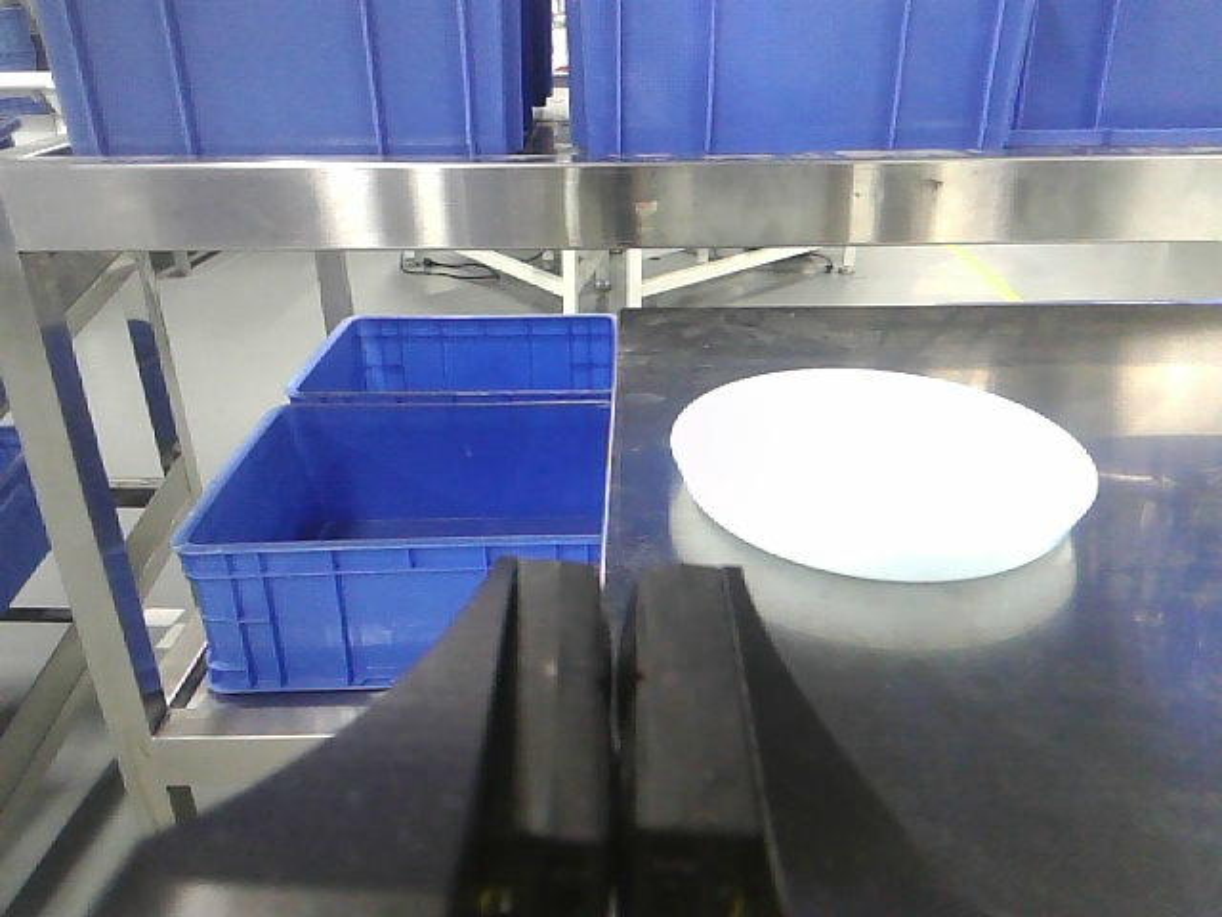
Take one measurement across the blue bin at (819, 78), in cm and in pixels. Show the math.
True span ≈ 31.3 cm
Edge pixels: (571, 78), (1018, 78)
Apparent span = 1018 - 571 = 447 px
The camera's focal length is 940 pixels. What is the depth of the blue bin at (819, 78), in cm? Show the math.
Depth = focal length × true span / apparent span = 940 × 31.3 / 447 = 65.8 cm
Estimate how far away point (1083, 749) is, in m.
0.289
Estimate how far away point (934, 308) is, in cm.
66.2
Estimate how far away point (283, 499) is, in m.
1.126
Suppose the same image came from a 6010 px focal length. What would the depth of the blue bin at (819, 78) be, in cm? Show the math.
Depth = focal length × true span / apparent span = 6010 × 31.3 / 447 = 420.8 cm
